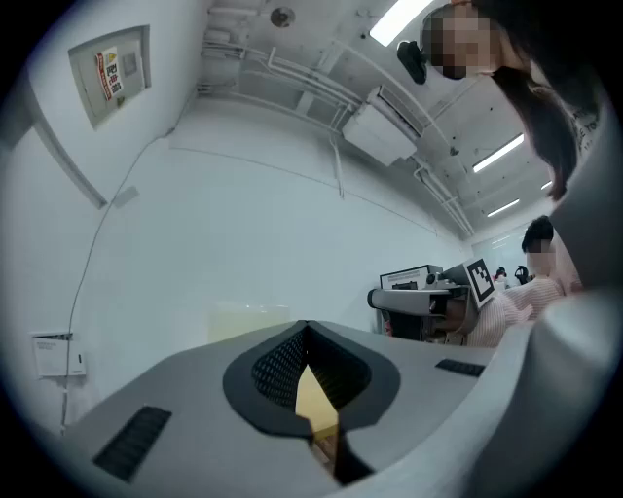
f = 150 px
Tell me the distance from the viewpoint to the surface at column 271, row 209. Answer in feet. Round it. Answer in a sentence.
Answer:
I'd say 3 ft.
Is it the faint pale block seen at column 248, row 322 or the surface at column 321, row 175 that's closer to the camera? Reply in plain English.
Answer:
The faint pale block seen at column 248, row 322, it seems.
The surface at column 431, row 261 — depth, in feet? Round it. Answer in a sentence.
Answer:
I'd say 7 ft.
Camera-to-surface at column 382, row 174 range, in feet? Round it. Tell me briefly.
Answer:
Roughly 7 ft.
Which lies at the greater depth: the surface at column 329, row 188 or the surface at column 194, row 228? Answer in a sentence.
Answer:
The surface at column 329, row 188 is the more distant one.
